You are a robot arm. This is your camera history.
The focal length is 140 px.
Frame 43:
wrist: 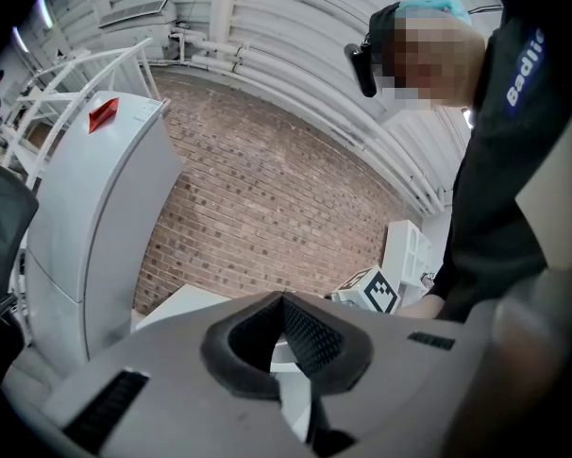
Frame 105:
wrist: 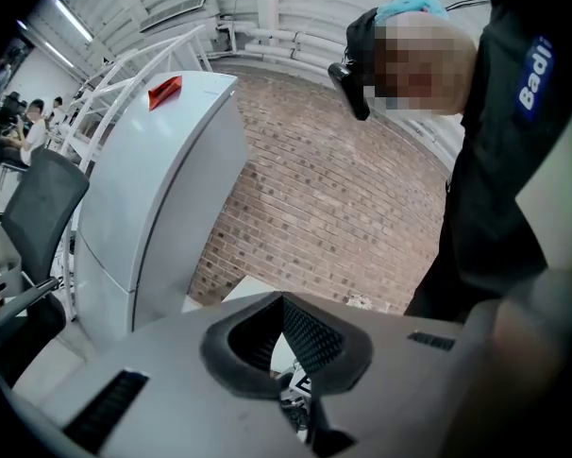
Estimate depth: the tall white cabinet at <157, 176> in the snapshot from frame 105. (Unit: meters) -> 0.32 m
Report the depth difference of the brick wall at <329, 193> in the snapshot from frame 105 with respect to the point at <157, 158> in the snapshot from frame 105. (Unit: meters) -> 0.65 m
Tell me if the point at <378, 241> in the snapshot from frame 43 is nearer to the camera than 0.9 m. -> no
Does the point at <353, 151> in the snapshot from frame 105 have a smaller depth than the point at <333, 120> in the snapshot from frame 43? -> yes
